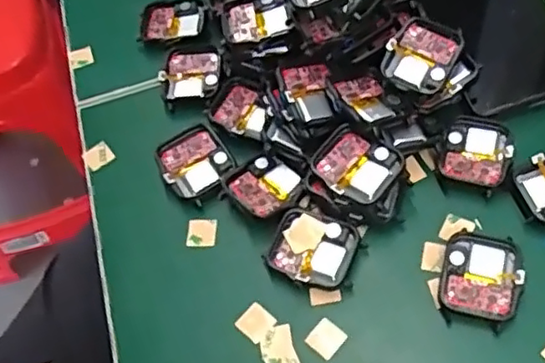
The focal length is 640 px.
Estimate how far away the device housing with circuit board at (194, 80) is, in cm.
39.6
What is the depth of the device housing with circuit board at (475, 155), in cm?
35.1
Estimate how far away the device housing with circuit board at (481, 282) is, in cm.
31.4
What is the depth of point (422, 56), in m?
0.350
